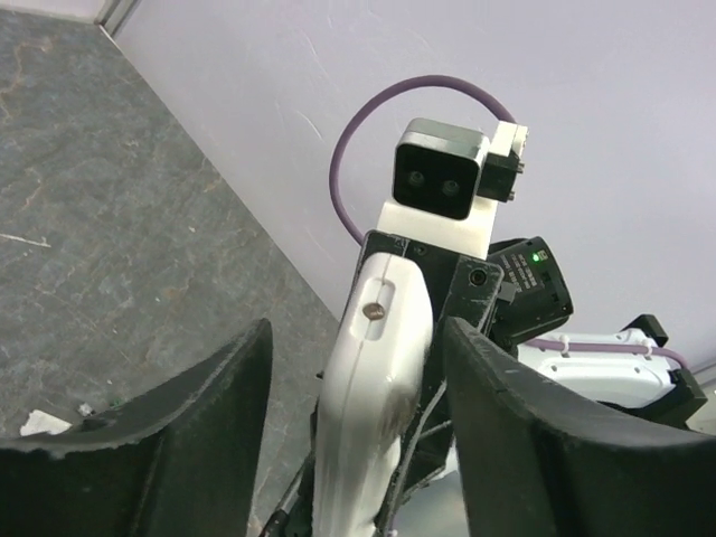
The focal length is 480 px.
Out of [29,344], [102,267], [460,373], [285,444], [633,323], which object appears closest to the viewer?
[460,373]

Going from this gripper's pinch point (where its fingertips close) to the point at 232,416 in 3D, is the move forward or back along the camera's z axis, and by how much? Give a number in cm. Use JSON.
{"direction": "back", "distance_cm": 4.8}

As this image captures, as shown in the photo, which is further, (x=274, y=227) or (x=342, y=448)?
(x=274, y=227)

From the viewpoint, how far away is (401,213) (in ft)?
0.841

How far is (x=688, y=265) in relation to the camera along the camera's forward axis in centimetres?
66.9

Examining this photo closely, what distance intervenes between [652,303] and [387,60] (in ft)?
1.728

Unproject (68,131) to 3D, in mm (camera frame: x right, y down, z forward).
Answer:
(-361, -171, 604)

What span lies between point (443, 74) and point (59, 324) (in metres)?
0.568

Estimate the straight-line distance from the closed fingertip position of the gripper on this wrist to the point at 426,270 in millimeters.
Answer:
99

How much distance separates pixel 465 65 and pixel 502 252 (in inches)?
17.84

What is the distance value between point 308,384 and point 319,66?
18.61 inches

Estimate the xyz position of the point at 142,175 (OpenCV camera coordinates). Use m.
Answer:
(-0.295, -0.128, 0.664)

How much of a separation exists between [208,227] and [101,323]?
246 mm

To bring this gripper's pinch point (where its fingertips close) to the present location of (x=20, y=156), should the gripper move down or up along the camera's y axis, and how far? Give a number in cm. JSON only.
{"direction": "up", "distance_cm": 14.3}

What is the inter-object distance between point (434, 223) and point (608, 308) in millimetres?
585

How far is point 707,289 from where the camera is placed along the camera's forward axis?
2.205 ft

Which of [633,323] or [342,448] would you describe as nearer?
[342,448]

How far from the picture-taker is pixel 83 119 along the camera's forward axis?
2.085 ft

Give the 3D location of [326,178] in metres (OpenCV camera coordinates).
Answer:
(-0.052, -0.146, 0.788)

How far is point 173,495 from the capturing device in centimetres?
7.0

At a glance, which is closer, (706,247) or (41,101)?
(41,101)

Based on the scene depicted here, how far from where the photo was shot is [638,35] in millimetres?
599

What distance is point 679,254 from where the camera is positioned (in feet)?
2.190

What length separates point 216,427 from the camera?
0.089 m

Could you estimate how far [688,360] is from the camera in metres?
0.711

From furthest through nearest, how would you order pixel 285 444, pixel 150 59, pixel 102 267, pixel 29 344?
pixel 150 59 → pixel 285 444 → pixel 102 267 → pixel 29 344

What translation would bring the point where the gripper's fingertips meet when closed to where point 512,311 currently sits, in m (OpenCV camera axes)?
(0.096, 0.008, 0.149)
